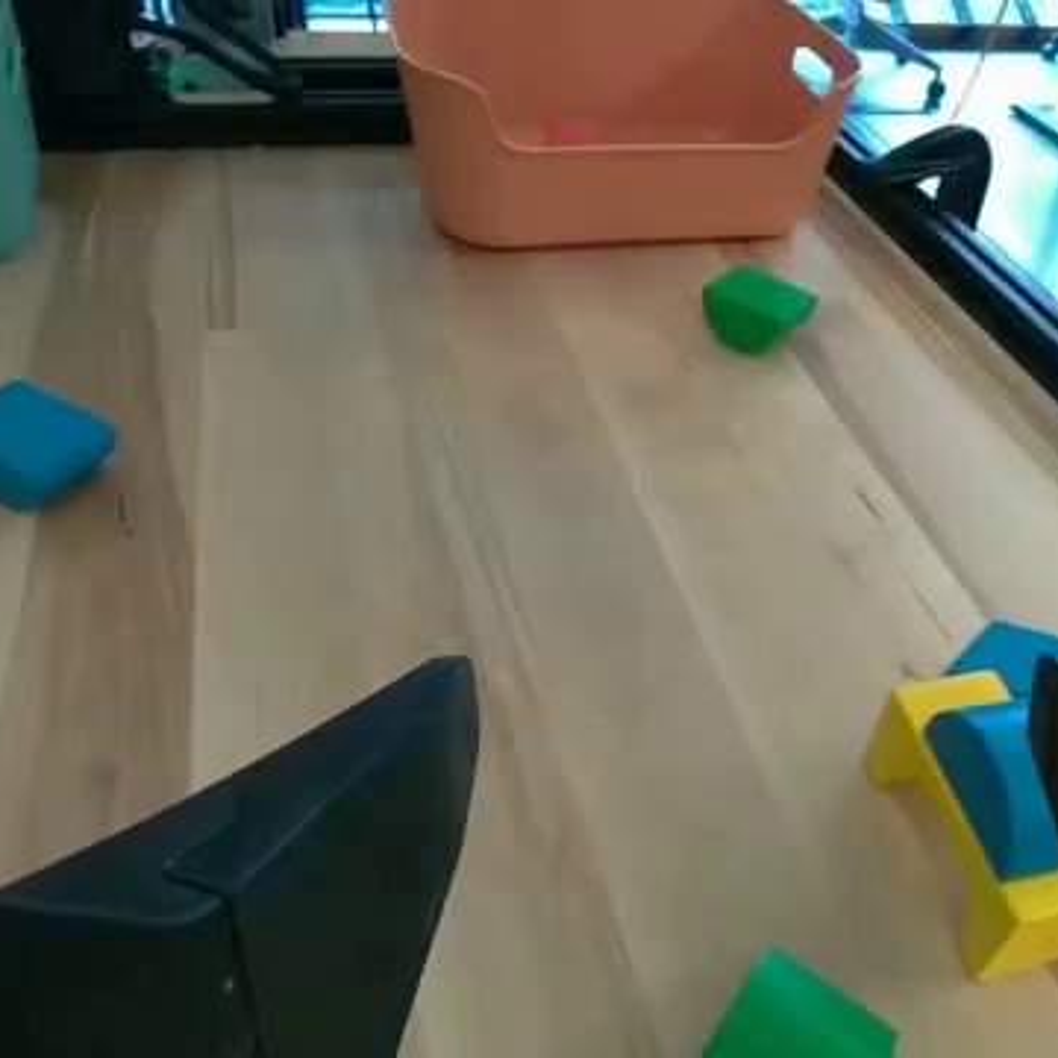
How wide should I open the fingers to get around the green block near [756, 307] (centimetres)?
about 3.3 cm
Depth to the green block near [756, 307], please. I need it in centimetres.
about 37.2 cm
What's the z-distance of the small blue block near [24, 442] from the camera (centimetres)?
about 27.2 cm
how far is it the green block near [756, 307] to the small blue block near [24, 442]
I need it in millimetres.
about 248 mm
